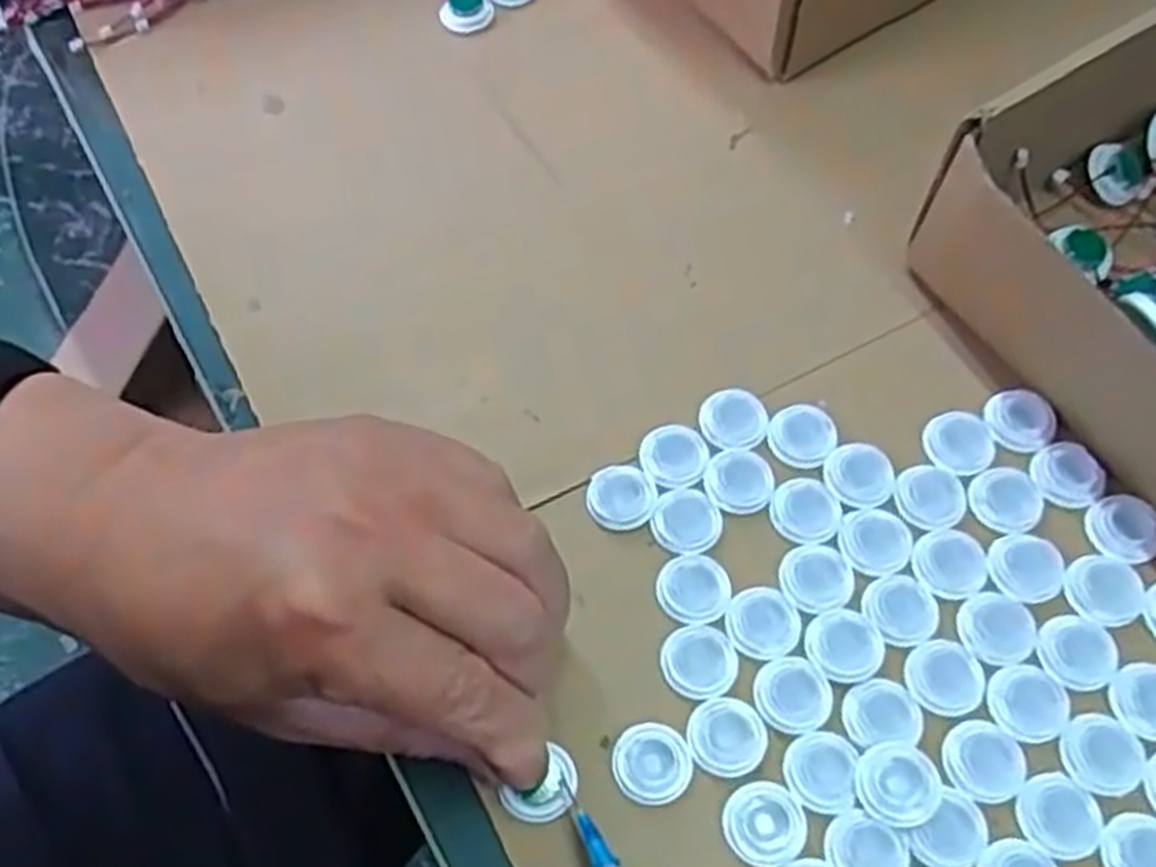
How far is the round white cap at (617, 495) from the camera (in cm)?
34.0
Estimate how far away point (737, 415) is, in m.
0.348
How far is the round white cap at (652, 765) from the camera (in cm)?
30.2
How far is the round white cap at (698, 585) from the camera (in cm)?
32.4
